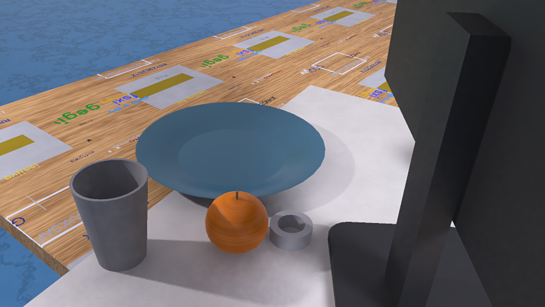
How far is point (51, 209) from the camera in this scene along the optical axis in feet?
1.873

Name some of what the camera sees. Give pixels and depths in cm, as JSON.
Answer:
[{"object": "cup", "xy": [114, 216], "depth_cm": 44.1}, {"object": "plate", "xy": [230, 150], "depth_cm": 69.6}]

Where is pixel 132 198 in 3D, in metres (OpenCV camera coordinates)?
(-0.132, 0.043, 0.442)

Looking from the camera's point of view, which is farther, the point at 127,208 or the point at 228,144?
the point at 228,144

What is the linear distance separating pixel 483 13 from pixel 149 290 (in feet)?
1.272

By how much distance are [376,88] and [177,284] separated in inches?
23.57

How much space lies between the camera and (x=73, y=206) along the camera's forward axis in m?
0.577

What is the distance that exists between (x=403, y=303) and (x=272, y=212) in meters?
0.202

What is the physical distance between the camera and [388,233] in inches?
21.32

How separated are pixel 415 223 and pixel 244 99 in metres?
0.517

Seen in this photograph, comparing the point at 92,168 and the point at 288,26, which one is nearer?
the point at 92,168

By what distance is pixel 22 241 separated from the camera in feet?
1.809

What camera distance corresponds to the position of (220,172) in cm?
64.4

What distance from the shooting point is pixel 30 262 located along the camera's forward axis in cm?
135.8

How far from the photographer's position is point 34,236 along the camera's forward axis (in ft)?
1.736

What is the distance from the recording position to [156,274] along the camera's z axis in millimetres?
488

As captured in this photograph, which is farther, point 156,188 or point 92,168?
point 156,188

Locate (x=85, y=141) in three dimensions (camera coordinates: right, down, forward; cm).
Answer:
(-28.4, -1.9, 71.0)
